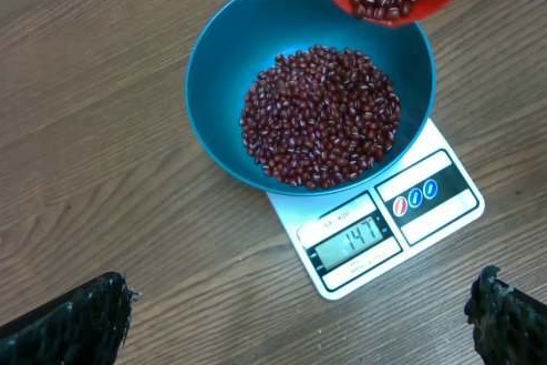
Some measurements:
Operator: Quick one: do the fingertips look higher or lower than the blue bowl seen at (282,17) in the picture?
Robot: lower
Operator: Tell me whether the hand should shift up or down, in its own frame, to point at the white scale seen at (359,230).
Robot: down
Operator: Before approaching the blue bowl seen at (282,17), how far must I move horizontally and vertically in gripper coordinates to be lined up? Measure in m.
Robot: 0.018 m to the left, 0.052 m up
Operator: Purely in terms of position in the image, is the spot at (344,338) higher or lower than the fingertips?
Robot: lower
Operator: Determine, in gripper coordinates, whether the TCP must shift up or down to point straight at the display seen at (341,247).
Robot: down
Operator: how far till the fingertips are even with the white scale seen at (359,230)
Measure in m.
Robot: roughly 0.167 m
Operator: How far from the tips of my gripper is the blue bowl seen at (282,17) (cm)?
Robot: roughly 25.0 cm
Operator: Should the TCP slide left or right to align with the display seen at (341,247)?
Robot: right
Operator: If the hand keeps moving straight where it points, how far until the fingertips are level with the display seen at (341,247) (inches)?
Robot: roughly 6.3 in
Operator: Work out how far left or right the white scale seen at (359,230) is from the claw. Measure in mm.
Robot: 44 mm to the right
